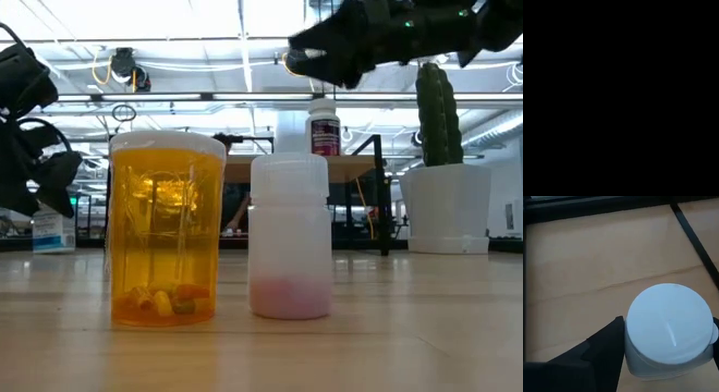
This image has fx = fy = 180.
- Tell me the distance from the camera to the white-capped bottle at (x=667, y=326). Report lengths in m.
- Around 0.076 meters
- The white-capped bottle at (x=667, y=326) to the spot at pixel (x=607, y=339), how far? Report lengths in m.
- Around 0.026 meters
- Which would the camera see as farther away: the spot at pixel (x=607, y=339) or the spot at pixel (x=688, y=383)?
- The spot at pixel (x=688, y=383)
